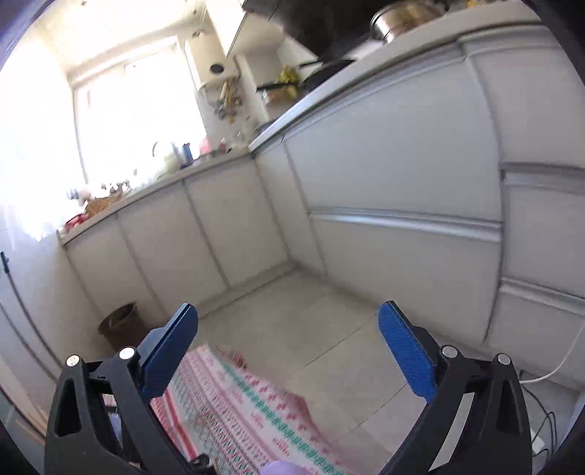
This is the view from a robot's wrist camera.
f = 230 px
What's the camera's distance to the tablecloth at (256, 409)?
301 millimeters, roughly.

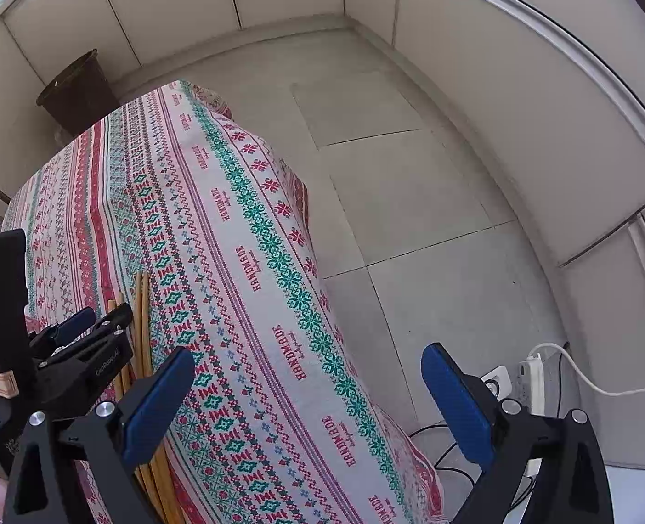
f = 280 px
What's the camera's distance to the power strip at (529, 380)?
340 millimeters, roughly.

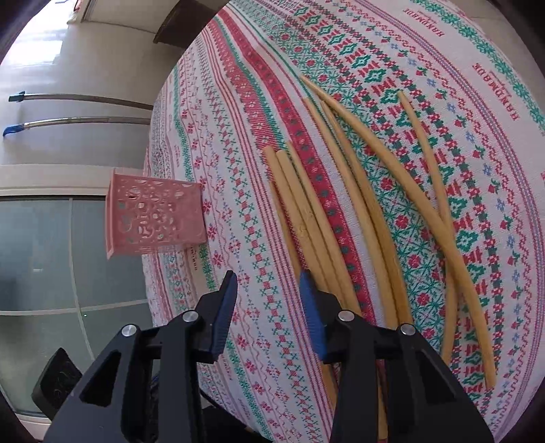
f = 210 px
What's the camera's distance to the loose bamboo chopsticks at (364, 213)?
105 millimeters, roughly.

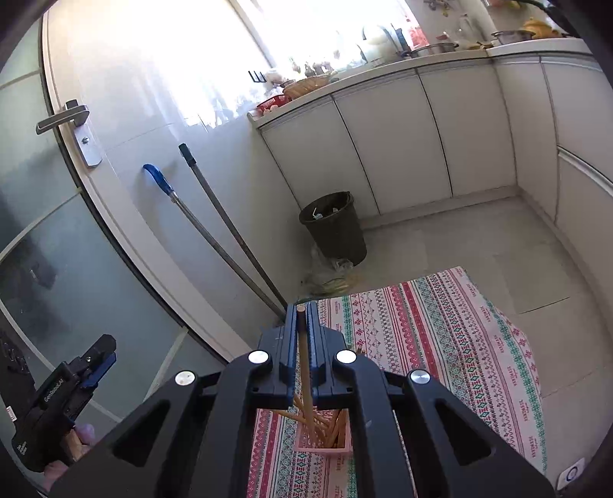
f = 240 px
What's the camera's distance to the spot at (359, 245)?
1060 millimeters, roughly.

